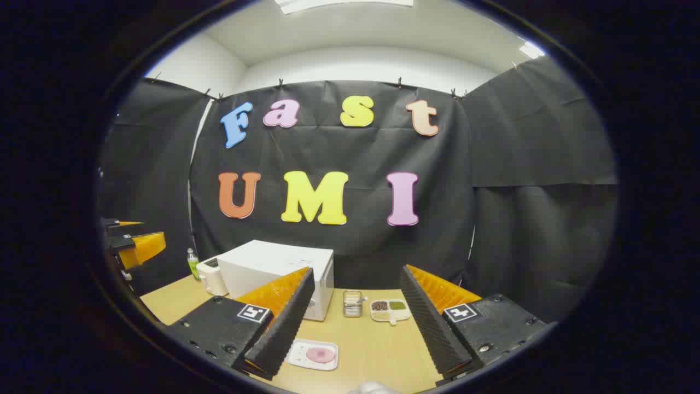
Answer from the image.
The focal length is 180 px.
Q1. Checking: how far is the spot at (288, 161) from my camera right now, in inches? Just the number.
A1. 34.2

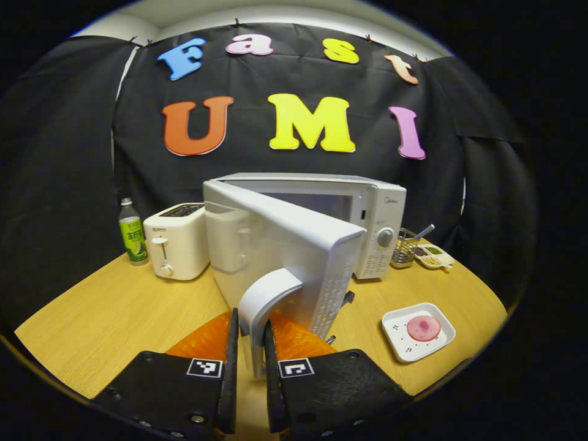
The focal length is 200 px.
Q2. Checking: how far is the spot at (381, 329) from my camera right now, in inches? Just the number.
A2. 10.2

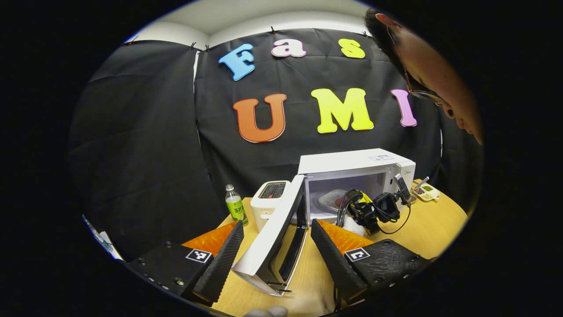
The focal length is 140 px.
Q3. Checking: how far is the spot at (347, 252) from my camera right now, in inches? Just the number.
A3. 2.6

